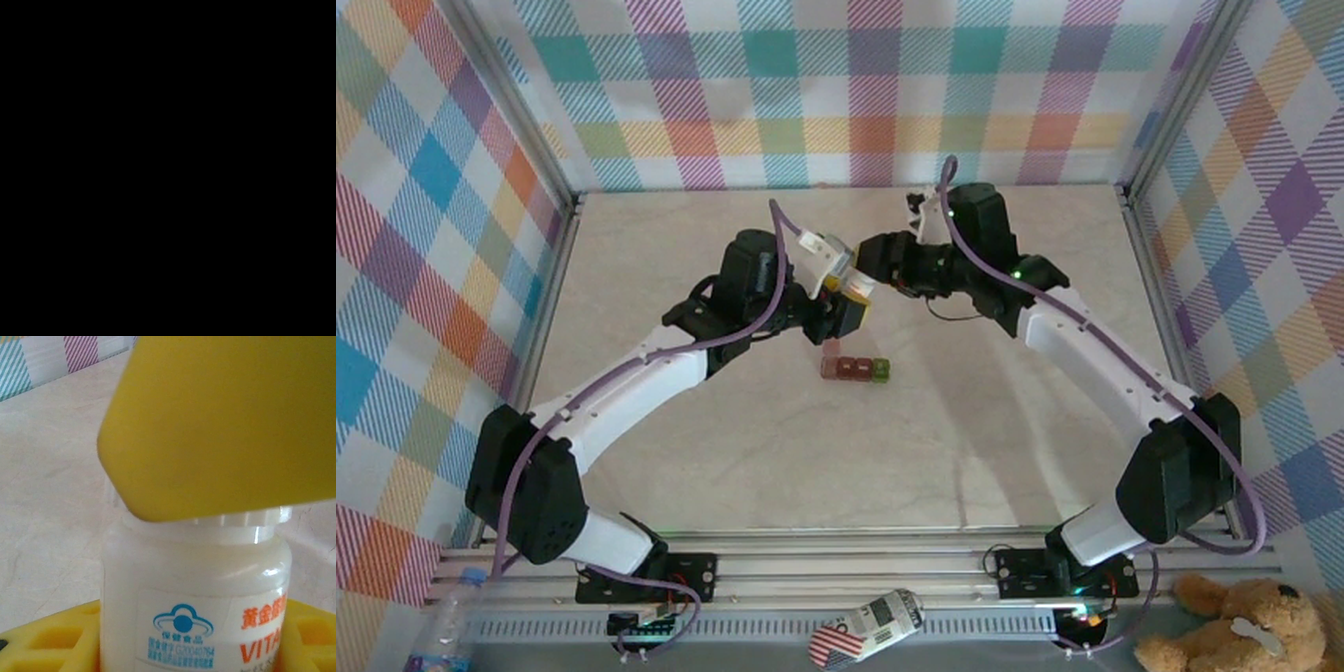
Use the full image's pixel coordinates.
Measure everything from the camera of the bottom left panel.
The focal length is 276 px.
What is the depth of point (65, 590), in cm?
30.8
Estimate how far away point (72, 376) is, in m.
0.552
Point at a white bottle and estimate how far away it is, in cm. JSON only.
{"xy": [195, 575], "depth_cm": 5.4}
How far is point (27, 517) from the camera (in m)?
0.352
